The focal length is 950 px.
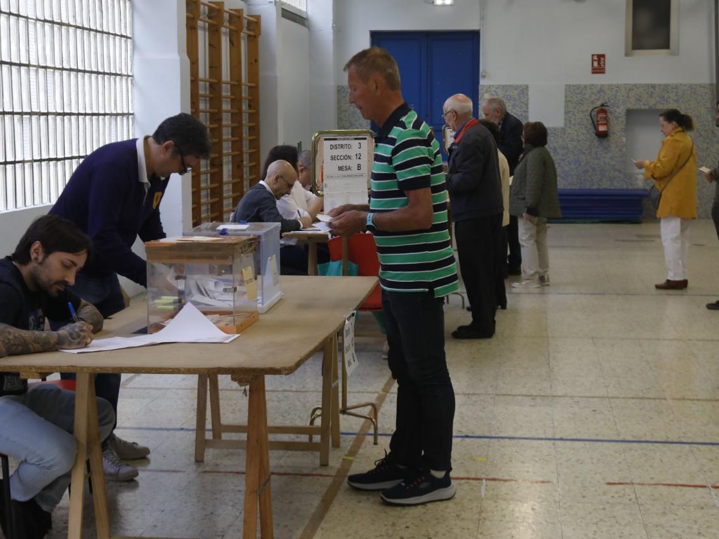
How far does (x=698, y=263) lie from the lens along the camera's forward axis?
948cm

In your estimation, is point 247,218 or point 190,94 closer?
point 247,218

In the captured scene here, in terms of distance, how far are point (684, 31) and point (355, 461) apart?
1107cm

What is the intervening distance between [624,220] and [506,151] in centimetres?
480

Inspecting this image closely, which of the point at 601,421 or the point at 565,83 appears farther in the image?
the point at 565,83

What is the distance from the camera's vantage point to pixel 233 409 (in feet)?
15.4

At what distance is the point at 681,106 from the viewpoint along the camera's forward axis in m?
13.3

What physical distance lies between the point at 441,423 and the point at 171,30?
5555mm

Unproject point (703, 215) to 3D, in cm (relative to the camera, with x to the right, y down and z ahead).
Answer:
(496, -78, 1367)

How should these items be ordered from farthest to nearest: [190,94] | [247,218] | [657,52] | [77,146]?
[657,52] > [190,94] > [77,146] > [247,218]

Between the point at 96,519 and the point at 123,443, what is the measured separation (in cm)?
91

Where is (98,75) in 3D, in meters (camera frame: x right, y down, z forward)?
(-2.03, -1.51, 7.35)

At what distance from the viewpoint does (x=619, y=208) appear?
13.1 meters

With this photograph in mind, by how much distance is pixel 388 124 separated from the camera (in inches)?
129

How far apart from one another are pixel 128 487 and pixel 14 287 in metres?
1.13

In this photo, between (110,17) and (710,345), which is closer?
(710,345)

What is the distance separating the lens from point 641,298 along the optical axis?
770 cm

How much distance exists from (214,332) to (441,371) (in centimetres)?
89

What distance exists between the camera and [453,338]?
20.6ft

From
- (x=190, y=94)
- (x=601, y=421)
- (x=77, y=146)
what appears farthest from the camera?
(x=190, y=94)

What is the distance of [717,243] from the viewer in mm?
10883

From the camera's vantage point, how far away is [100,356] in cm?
277

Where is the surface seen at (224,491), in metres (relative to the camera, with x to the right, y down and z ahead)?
(-0.52, 0.85, 3.63)
